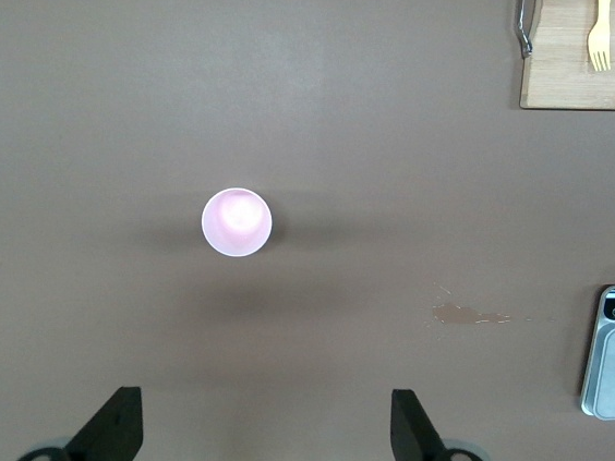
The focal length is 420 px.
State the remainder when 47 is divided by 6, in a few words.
Five
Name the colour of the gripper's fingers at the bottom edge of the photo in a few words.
Black
How much is the distance from the spot at 373,116 to the cup at 237,222?
21.6 cm.
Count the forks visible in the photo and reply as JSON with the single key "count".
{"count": 1}
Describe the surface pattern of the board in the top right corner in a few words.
Light wood grain
